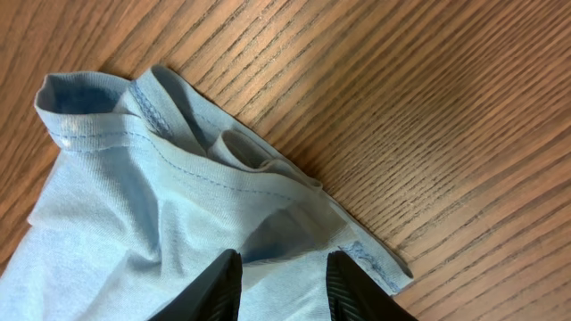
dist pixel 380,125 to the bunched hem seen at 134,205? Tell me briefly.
Close to 12 cm.
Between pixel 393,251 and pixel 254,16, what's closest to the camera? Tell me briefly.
Pretty sure it's pixel 254,16.
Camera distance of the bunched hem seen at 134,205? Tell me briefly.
The bunched hem seen at 134,205 sits about 14 cm away.
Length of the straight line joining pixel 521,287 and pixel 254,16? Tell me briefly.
Best guess: 19 cm.
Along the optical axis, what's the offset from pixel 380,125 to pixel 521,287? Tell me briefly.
By about 2 cm.
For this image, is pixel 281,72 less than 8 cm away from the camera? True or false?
false
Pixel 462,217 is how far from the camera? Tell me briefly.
That's 14 cm.
